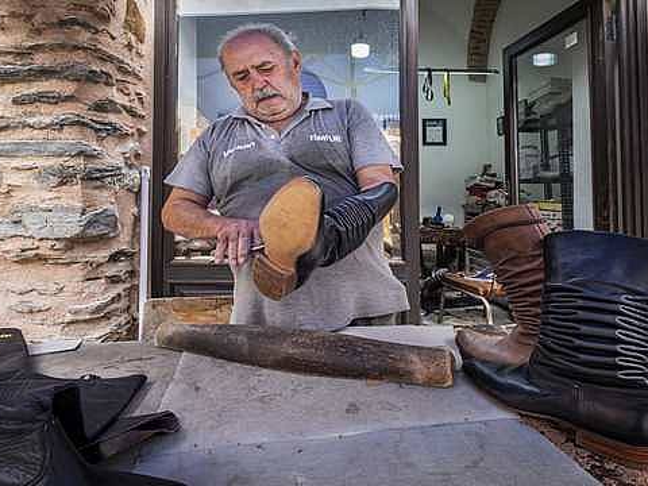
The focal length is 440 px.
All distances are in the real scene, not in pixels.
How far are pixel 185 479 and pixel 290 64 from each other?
4.23 ft

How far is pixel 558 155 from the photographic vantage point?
3075 mm

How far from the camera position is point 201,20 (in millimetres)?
1983

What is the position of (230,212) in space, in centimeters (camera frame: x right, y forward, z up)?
(-27, 123, 9)

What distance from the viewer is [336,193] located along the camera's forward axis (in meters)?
1.23

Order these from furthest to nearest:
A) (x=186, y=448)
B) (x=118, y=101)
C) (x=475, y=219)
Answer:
1. (x=118, y=101)
2. (x=475, y=219)
3. (x=186, y=448)

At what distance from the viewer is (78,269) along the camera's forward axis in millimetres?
1403

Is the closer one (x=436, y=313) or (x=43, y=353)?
(x=43, y=353)

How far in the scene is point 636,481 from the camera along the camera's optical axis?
50 cm

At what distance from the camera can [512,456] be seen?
1.62ft

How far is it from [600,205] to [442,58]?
3814mm

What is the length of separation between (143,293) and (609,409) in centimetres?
155

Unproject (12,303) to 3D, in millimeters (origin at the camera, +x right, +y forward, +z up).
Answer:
(-999, 1337, -193)

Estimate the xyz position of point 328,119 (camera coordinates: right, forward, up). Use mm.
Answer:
(11, 1305, 364)

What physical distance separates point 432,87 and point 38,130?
505 cm

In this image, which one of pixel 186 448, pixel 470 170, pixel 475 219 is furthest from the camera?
pixel 470 170

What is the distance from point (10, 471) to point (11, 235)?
1263 millimetres

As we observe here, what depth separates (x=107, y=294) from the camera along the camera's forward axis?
147cm

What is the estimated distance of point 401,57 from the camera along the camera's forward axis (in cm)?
199

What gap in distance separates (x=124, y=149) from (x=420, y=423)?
1.45 metres

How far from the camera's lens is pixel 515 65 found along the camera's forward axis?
3228 millimetres

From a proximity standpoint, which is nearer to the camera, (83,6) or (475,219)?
(475,219)

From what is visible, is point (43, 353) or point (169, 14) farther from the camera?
point (169, 14)
